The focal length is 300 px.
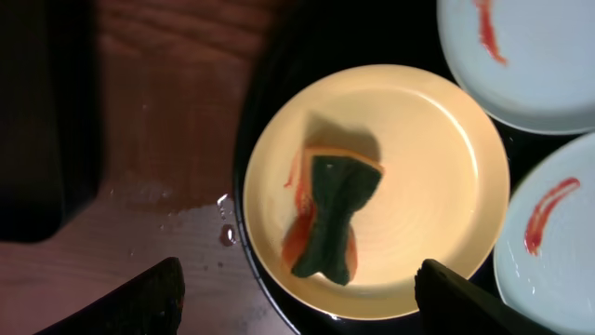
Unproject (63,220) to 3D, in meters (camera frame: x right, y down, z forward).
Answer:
(-0.147, 0.032, 0.186)

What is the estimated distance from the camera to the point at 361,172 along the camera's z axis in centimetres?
18.9

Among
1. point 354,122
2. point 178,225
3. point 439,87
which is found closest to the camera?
point 439,87

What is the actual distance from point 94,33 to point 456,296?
254 mm

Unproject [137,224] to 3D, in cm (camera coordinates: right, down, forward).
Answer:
(-12.8, 4.4, 23.5)

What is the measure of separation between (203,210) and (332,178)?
10.8 centimetres

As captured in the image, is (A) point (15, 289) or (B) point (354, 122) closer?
(B) point (354, 122)

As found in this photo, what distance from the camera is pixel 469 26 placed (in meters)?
0.19

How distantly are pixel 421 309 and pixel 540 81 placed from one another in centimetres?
19.9

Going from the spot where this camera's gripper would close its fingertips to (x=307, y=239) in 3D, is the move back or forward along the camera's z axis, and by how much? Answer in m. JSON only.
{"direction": "forward", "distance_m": 0.110}

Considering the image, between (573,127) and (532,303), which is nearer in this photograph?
(573,127)

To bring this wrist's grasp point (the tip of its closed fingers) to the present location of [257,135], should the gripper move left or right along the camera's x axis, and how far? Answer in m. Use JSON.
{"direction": "left", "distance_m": 0.028}

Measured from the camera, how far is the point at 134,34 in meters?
0.20

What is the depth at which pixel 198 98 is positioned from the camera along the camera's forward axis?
8.46 inches

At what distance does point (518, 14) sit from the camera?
0.626ft

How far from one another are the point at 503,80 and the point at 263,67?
165 mm

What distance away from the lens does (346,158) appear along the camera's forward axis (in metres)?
0.19

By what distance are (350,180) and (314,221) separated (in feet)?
0.12

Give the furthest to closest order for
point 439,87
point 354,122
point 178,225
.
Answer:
point 178,225
point 354,122
point 439,87

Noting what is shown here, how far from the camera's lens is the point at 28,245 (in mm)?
237

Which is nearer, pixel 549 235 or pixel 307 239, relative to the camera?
pixel 307 239

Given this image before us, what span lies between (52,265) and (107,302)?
0.794 ft

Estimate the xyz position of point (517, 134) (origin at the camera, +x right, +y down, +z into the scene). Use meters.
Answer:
(0.159, -0.025, 0.219)

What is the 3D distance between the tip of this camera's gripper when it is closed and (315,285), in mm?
149

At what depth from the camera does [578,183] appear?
226 mm

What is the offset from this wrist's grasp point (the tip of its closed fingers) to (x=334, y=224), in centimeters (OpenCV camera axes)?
(2.3, 0.3, 10.1)

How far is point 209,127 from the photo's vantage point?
0.22 metres
